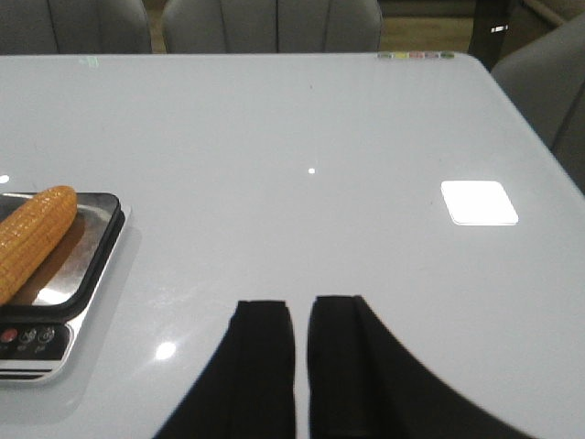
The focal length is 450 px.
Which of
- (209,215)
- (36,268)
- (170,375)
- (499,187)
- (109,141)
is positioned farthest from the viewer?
(109,141)

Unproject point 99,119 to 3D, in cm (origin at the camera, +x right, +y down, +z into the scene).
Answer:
(-27.6, -14.3, 64.4)

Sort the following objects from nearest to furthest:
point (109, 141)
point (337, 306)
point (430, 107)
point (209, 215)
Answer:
point (337, 306) < point (209, 215) < point (109, 141) < point (430, 107)

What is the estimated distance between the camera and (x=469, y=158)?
22.27 inches

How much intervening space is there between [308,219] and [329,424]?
41.2 cm

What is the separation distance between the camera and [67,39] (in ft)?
3.51

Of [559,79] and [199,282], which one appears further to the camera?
[559,79]

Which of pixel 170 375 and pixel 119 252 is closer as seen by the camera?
pixel 170 375

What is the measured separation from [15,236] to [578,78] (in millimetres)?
773

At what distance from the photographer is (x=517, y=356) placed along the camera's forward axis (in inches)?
14.36

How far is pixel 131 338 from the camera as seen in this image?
1.238 feet

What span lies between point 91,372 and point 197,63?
58.1 cm

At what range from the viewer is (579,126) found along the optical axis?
2.401 ft

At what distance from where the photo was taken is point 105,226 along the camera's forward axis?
42.1 centimetres

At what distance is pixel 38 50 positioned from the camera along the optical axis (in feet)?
3.52

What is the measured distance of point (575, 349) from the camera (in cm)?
36.9

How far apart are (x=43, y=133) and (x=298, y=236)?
0.40m

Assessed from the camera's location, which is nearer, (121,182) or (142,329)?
(142,329)

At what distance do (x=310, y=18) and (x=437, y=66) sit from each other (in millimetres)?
388

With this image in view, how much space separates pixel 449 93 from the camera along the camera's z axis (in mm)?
694

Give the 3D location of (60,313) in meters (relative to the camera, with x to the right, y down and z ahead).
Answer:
(-0.185, 0.075, 0.363)

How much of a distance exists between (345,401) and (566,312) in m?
0.39

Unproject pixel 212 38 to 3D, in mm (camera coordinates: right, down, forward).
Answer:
(-184, -416, 1033)
